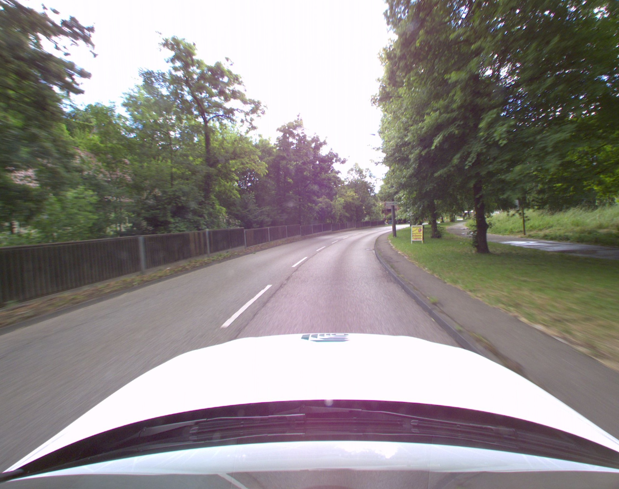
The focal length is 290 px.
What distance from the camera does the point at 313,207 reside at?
115 ft

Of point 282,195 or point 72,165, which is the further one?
point 282,195

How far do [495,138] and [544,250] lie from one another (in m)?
7.43

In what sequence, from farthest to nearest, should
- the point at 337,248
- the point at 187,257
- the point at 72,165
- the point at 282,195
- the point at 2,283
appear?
the point at 282,195
the point at 337,248
the point at 187,257
the point at 72,165
the point at 2,283

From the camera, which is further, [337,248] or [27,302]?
[337,248]

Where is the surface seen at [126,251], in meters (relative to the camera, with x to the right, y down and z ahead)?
(-4.84, 0.17, 7.94)

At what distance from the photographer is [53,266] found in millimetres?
6019

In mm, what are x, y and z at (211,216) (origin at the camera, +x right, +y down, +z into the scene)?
(-5333, -1522, 16070)

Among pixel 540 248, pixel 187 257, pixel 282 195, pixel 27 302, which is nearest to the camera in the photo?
pixel 27 302

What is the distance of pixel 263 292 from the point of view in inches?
264

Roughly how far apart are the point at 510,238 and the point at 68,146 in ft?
72.6

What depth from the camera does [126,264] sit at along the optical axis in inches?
312

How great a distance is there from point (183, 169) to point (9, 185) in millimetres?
8717

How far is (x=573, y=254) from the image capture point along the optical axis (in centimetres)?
1019

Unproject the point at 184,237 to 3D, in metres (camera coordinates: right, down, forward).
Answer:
(-4.53, -0.29, 10.76)

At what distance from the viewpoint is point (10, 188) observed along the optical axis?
709 cm

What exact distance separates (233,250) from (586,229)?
19303 mm

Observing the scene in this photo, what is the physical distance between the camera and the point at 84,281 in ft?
21.9

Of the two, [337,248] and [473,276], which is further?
[337,248]

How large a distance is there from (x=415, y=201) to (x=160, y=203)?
33.4ft

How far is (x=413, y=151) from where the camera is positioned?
9.47 m

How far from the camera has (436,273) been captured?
7535mm

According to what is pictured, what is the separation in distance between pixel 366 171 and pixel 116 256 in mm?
51752
